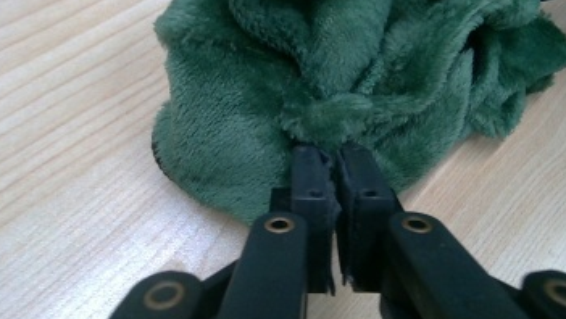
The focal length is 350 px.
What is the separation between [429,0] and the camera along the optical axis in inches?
4.89

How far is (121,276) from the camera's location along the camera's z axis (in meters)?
0.121

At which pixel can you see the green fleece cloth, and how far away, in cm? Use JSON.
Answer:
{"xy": [353, 60], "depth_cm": 10.4}

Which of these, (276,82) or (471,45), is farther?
(471,45)

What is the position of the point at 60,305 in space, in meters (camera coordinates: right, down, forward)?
(-0.072, 0.047, 0.116)

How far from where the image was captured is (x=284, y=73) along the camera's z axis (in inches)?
3.97

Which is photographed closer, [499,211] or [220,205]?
[220,205]

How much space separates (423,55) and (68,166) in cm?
13.4

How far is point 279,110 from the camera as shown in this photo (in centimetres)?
10.1

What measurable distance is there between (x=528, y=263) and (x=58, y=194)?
0.594ft

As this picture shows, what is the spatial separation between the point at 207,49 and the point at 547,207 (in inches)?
6.01

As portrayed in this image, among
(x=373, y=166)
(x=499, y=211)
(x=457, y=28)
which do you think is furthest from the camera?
(x=499, y=211)

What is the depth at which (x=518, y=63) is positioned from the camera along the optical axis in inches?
5.48

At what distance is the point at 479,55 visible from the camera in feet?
0.437

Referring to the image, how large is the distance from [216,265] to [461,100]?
0.098 meters

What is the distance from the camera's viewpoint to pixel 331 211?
0.260ft

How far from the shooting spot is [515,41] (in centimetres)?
13.6

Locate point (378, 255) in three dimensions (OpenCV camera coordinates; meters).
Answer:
(0.021, 0.021, 0.077)
